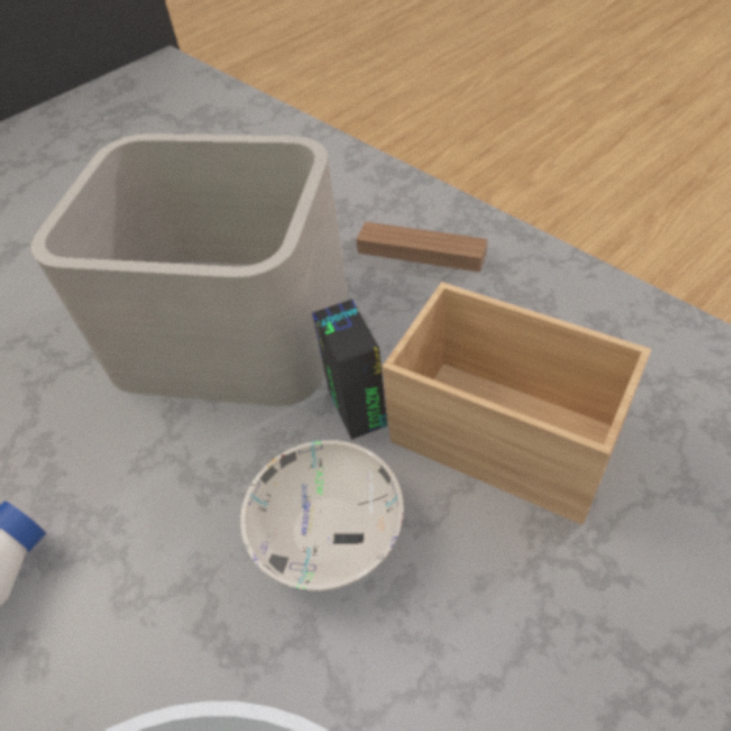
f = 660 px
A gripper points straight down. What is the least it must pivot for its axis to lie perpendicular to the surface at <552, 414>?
approximately 0 degrees
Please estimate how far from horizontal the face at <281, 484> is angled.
approximately 45 degrees
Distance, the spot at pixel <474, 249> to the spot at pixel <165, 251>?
approximately 24.3 cm
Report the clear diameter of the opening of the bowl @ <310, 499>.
approximately 8.5 cm
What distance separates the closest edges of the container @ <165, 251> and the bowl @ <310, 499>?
approximately 5.2 cm
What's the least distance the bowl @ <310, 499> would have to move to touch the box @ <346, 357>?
approximately 1.8 cm
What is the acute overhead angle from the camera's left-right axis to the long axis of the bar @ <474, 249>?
approximately 19 degrees
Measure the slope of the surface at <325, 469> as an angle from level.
approximately 41 degrees
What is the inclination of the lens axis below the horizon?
approximately 50 degrees
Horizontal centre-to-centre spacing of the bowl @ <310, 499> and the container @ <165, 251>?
approximately 18.6 cm
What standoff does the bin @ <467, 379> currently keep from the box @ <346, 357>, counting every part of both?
approximately 0.7 cm
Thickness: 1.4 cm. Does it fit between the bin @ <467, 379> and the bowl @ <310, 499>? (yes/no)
yes
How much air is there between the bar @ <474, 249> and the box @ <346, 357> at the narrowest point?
approximately 12.3 cm
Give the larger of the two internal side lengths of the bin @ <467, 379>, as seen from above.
approximately 11.6 cm
